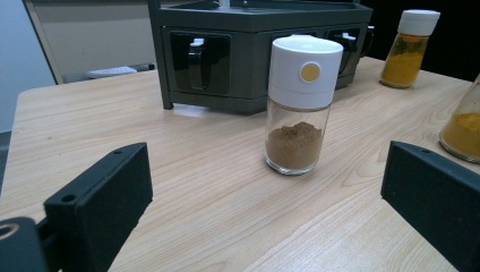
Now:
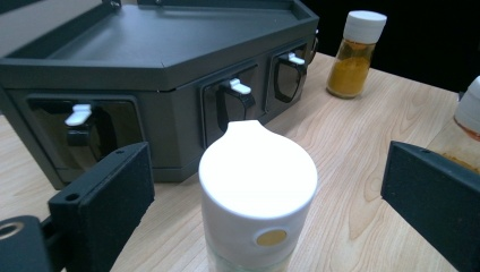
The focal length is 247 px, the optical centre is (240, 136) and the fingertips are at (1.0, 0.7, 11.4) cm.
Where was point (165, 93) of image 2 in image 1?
[249, 34]
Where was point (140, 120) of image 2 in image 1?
[231, 54]
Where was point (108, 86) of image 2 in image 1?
[216, 27]
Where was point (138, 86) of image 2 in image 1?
[233, 28]
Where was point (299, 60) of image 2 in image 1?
[351, 37]
